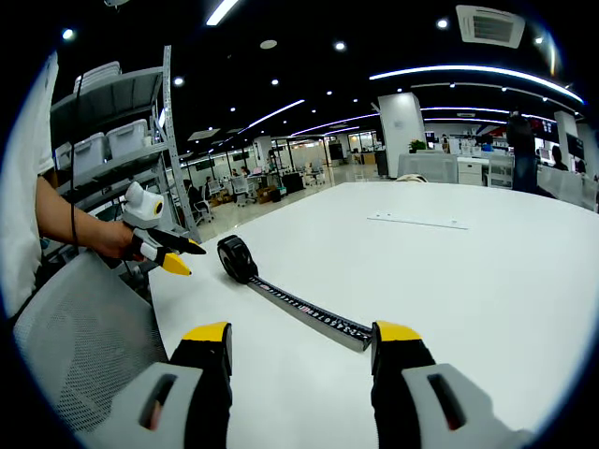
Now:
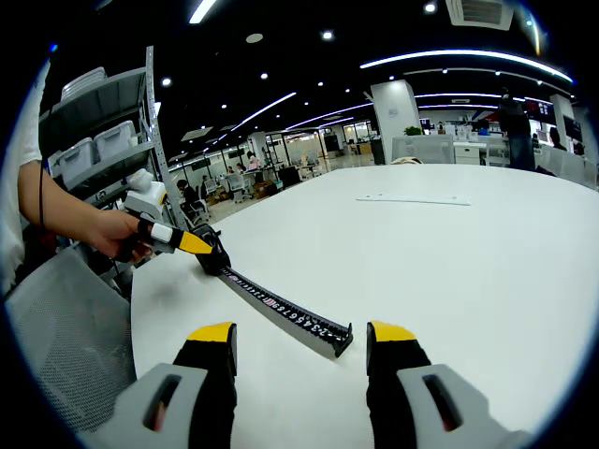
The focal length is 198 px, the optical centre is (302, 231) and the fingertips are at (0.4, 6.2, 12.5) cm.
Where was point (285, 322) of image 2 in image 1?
[321, 325]
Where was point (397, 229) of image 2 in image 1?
[404, 249]
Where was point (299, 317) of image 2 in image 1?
[332, 321]
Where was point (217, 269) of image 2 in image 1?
[246, 278]
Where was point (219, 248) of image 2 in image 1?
[249, 259]
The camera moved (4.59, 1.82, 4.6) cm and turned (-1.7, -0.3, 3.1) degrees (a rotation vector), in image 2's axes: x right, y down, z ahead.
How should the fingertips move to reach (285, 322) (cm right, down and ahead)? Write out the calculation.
Match in image 1: (321, 325)
Lens distortion: too large to triangulate
Estimated depth ≈ 18.0 cm
Right of the camera ≈ -1.7 cm
Down from the camera ≈ 9.0 cm
Offset = (right, down, depth) - fingertips = (-1.7, 9.0, 18.0) - (0.4, 6.2, 12.5) = (-2.1, 2.8, 5.5) cm
Is that point where the fingertips would close? no
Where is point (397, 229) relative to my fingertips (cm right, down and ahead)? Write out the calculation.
Match in image 1: (404, 249)
Lens distortion: too large to triangulate
Estimated depth ≈ 30.7 cm
Right of the camera ≈ 15.9 cm
Down from the camera ≈ -0.2 cm
Offset = (right, down, depth) - fingertips = (15.9, -0.2, 30.7) - (0.4, 6.2, 12.5) = (15.5, -6.4, 18.2) cm
Is that point where the fingertips would close? no
